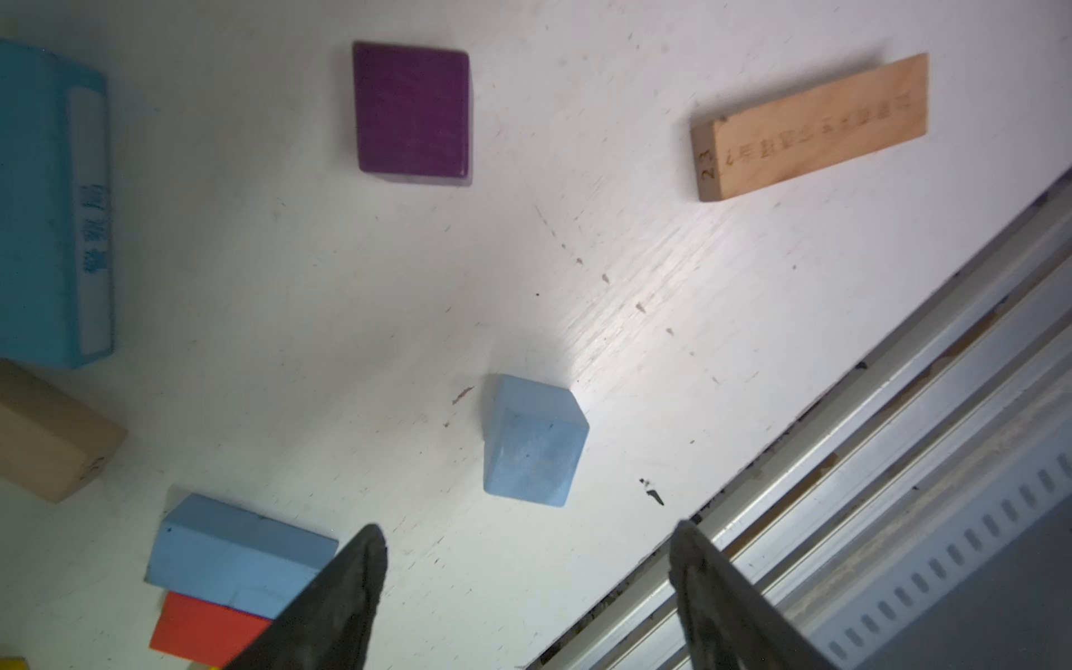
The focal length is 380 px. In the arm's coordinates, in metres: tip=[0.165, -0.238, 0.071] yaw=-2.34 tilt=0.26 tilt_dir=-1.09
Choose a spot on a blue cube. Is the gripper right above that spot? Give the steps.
Blue cube: pixel (537, 431)
Spot straight below the gripper: (522, 465)
Gap right in the picture ≈ 0.005 m
Gap up in the picture ≈ 0.012 m
Picture right, in the arm's axes = (cos(yaw), sin(yaw)) = (cos(-2.34), sin(-2.34)) = (-0.696, -0.718)
Picture up, in the arm's axes = (-sin(yaw), cos(yaw)) = (0.718, -0.696)
Move = gap right × picture right + gap up × picture up = 0.005 × (-0.696, -0.718) + 0.012 × (0.718, -0.696) = (0.005, -0.012) m
Goal = tip + move = (0.165, -0.238) + (0.005, -0.012) = (0.170, -0.250) m
Length of the move = √(0.005² + (-0.012)²) = 0.013 m
Lined up (within 0.02 m)? 0.013 < 0.02, so yes
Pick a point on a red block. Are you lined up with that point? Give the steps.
Red block: pixel (202, 631)
Spot straight below the gripper: (522, 465)
Gap right in the picture ≈ -0.128 m
Gap up in the picture ≈ -0.072 m
Picture right, in the arm's axes = (cos(yaw), sin(yaw)) = (cos(-2.34), sin(-2.34)) = (-0.696, -0.718)
Picture up, in the arm's axes = (-sin(yaw), cos(yaw)) = (0.718, -0.696)
Move = gap right × picture right + gap up × picture up = -0.128 × (-0.696, -0.718) + (-0.072) × (0.718, -0.696) = (0.037, 0.142) m
Goal = tip + move = (0.165, -0.238) + (0.037, 0.142) = (0.202, -0.096) m
Length of the move = √(0.037² + 0.142²) = 0.147 m
Lined up (within 0.02 m)? 0.147 ≥ 0.02, so no
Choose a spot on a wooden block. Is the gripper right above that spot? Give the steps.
Wooden block: pixel (857, 115)
Spot straight below the gripper: (522, 465)
Gap right in the picture ≈ 0.113 m
Gap up in the picture ≈ 0.106 m
Picture right, in the arm's axes = (cos(yaw), sin(yaw)) = (cos(-2.34), sin(-2.34)) = (-0.696, -0.718)
Picture up, in the arm's axes = (-sin(yaw), cos(yaw)) = (0.718, -0.696)
Move = gap right × picture right + gap up × picture up = 0.113 × (-0.696, -0.718) + 0.106 × (0.718, -0.696) = (-0.003, -0.155) m
Goal = tip + move = (0.165, -0.238) + (-0.003, -0.155) = (0.162, -0.393) m
Length of the move = √((-0.003)² + (-0.155)²) = 0.155 m
Lined up (within 0.02 m)? 0.155 ≥ 0.02, so no
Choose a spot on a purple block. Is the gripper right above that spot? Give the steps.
Purple block: pixel (411, 82)
Spot straight below the gripper: (522, 465)
Gap right in the picture ≈ -0.028 m
Gap up in the picture ≈ 0.107 m
Picture right, in the arm's axes = (cos(yaw), sin(yaw)) = (cos(-2.34), sin(-2.34)) = (-0.696, -0.718)
Picture up, in the arm's axes = (-sin(yaw), cos(yaw)) = (0.718, -0.696)
Move = gap right × picture right + gap up × picture up = -0.028 × (-0.696, -0.718) + 0.107 × (0.718, -0.696) = (0.096, -0.054) m
Goal = tip + move = (0.165, -0.238) + (0.096, -0.054) = (0.261, -0.292) m
Length of the move = √(0.096² + (-0.054)²) = 0.110 m
Lined up (within 0.02 m)? 0.110 ≥ 0.02, so no
